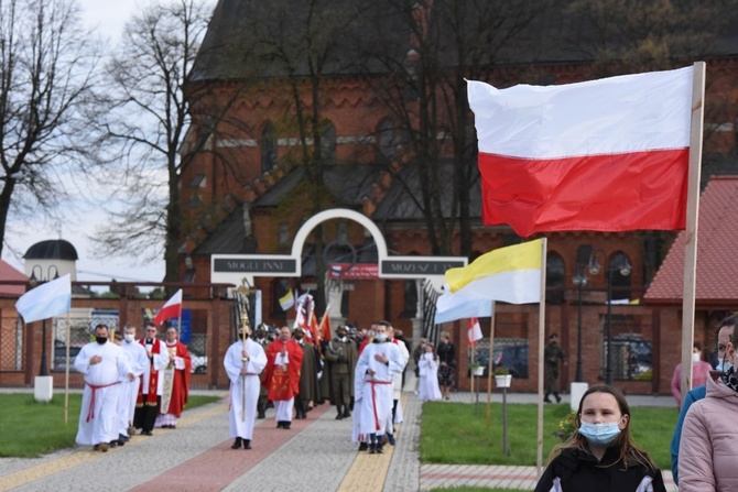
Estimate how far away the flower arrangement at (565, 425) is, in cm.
1224.2
